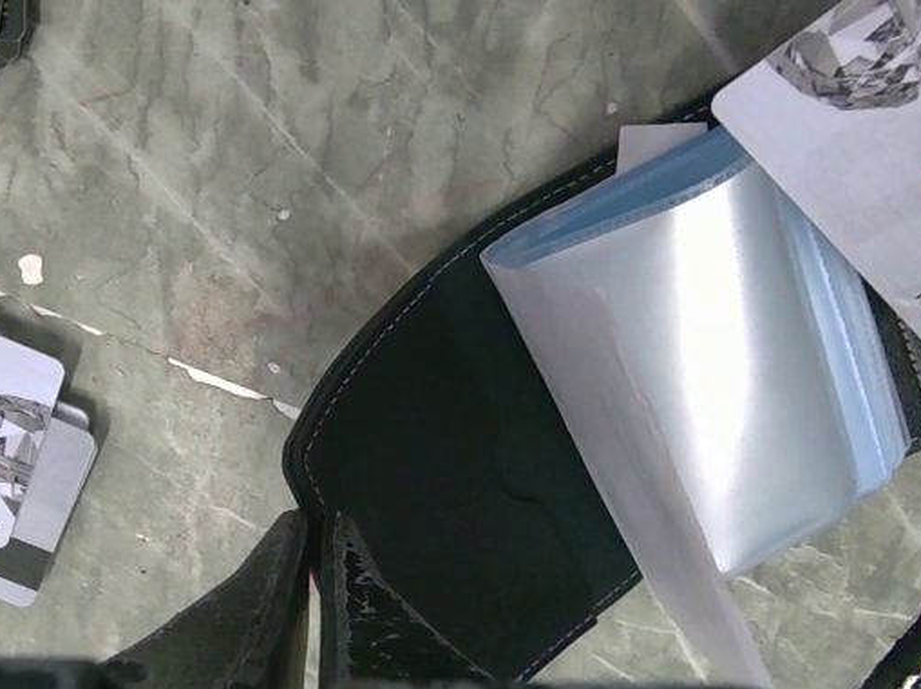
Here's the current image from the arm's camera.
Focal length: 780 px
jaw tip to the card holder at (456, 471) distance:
5.1 cm
